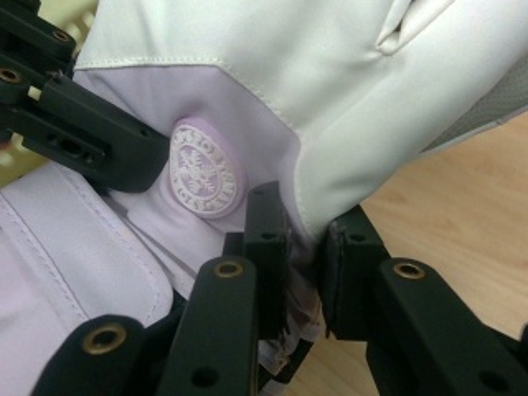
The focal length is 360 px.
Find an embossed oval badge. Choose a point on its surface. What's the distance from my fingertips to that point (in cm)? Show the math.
Where the fingertips would meet: at (290, 218), depth ≈ 11.2 cm
Embossed oval badge: at (207, 182), depth ≈ 10.3 cm
Ahead = object depth - fingertip depth = 10.3 - 11.2 = -0.9 cm
Right of the fingertips ≈ -2.4 cm
Down from the fingertips ≈ -1.1 cm
Distance = √(ahead² + right² + down²) = √((-0.9)² + (-2.4)² + (-1.1)²) = 2.8 cm
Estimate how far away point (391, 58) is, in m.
0.07
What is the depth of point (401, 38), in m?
0.07
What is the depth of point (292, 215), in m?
0.09
